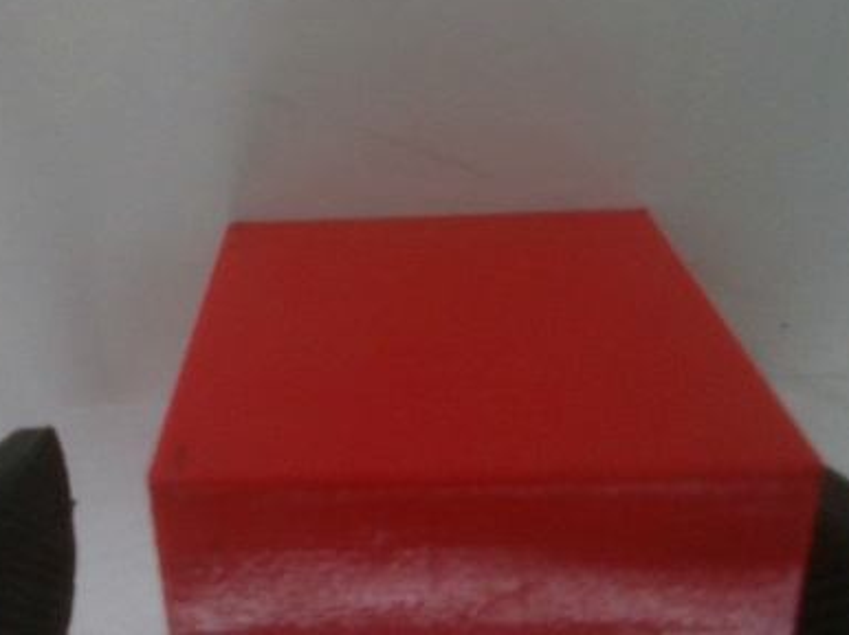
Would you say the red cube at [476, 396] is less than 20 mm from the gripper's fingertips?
nope

